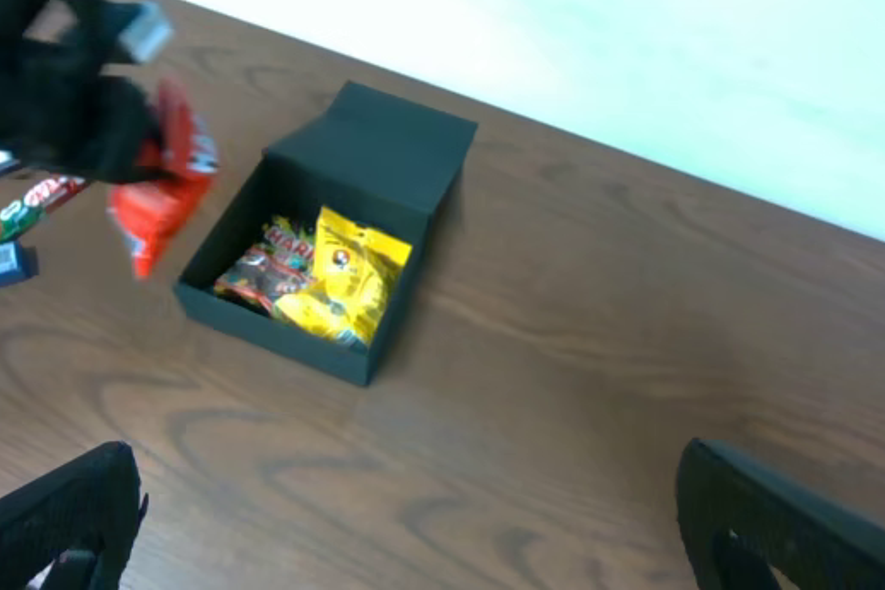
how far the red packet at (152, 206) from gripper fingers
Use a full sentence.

The red packet at (152, 206) lies roughly 15.4 in from the fingertips.

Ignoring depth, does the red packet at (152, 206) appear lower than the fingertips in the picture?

No.

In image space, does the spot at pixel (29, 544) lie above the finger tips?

No.

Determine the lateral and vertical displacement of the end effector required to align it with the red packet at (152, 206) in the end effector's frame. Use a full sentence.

The sideways and vertical offset from the gripper's axis to the red packet at (152, 206) is 7.5 in to the left and 2.1 in down.

